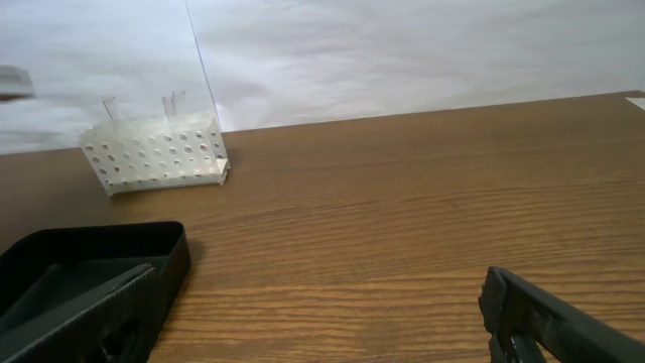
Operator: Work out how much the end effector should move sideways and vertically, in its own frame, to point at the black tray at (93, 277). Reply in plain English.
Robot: It's 244 mm left and 176 mm down in the gripper's frame.
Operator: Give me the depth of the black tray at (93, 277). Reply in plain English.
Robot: Approximately 345 mm.
